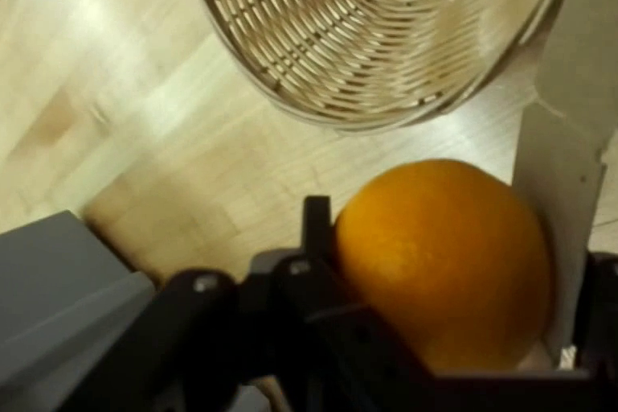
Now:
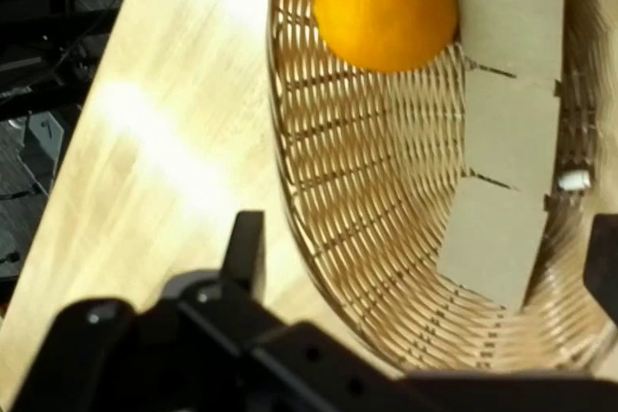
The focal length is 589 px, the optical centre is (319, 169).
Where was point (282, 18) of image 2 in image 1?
out of view
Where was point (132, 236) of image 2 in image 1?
[18, 49]
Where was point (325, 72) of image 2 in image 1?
out of view
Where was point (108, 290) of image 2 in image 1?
out of view
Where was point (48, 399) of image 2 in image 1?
on the gripper
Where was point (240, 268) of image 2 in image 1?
on the gripper
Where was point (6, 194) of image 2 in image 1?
out of view
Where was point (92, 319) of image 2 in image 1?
on the gripper
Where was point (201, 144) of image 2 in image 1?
out of view
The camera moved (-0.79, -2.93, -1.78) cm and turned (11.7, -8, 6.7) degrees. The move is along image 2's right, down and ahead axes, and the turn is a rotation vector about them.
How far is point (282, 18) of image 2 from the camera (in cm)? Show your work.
Same point in image 1: out of view, so can't triangulate
Depth by eye ≈ 27.5 cm
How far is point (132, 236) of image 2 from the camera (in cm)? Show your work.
Same point in image 1: (18, 49)
Lens distortion: small
With the camera's turn undone = (18, 49) rotated by (-11.7, 8, -6.7) degrees = (115, 203)
Shift in y = 203 − 236 = -33 px
Pixels from centre = 203 − 169 = 34 px
Depth = (focal length × move down − pixels from centre × move ahead) / shift = (589 × (-2.93) − 34 × (-1.78)) / (-33) = (-1725.77 − (-60.52)) / (-33) = -1665.25 / (-33) = 50.5 cm
